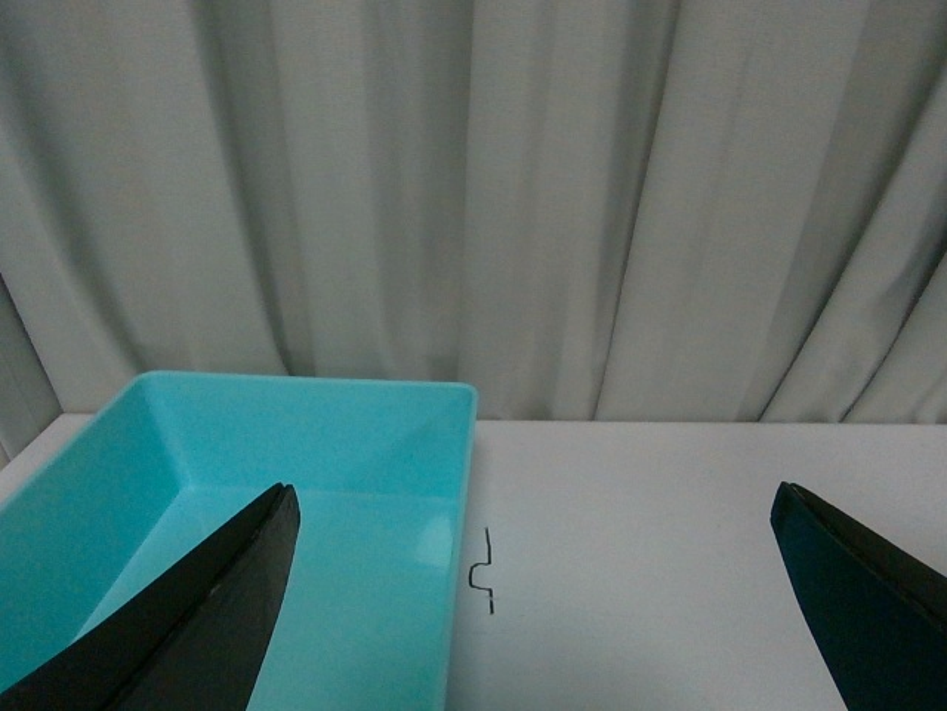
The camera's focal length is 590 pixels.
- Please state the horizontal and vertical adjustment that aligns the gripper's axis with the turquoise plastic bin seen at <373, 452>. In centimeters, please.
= left: 8 and down: 21
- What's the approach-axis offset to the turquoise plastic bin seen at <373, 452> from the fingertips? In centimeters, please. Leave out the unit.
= 27
